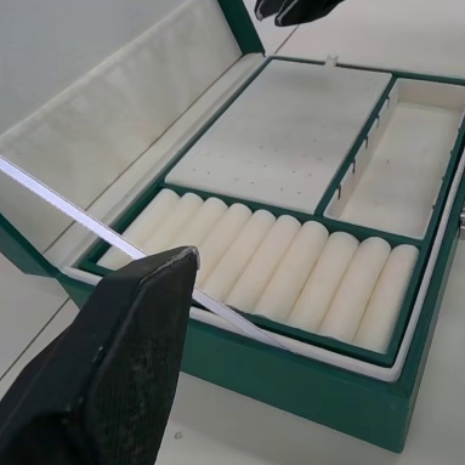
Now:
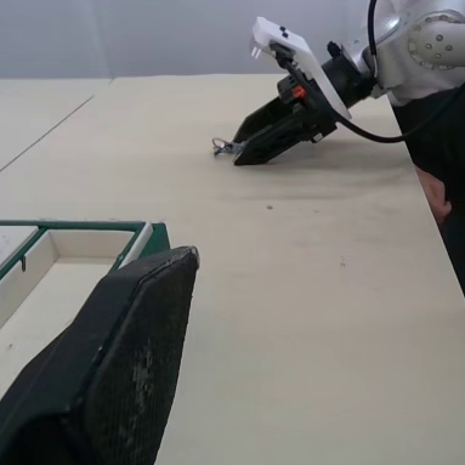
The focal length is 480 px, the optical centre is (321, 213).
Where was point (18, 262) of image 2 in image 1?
[386, 101]
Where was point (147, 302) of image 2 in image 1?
on the gripper
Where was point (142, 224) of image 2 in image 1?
out of view
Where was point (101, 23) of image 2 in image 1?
out of view
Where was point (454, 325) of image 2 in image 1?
out of view
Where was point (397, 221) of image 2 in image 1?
out of view
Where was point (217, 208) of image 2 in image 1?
out of view
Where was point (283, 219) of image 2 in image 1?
out of view
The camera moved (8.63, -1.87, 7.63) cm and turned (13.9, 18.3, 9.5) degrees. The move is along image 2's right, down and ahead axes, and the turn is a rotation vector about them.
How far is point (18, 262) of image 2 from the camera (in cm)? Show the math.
Same point in image 1: (386, 101)
Lens distortion: small
With the camera's turn undone = (386, 101) rotated by (-13.9, -18.3, -9.5) degrees = (222, 223)
Disparity in x = 222 − 18 = 204 px
Pixels from centre = 222 − 321 = -99 px
Depth = (focal length × move right − pixels from centre × move ahead) / disparity = (480 × 8.63 − (-99) × 7.63) / 204 = (4142.4 − (-755.37)) / 204 = 4897.77 / 204 = 24.0 cm
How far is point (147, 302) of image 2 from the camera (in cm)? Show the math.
Same point in image 1: it moves with the camera, so can't triangulate
Depth by eye ≈ 7.3 cm
